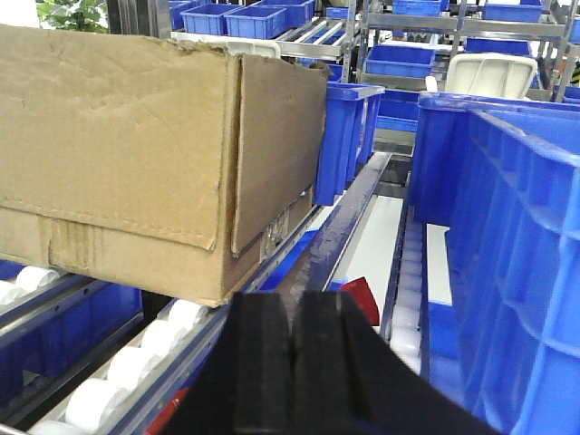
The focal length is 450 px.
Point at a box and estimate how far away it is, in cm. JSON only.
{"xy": [135, 154], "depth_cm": 33.1}
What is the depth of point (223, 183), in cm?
32.8
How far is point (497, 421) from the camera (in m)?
0.23
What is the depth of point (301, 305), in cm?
10.7
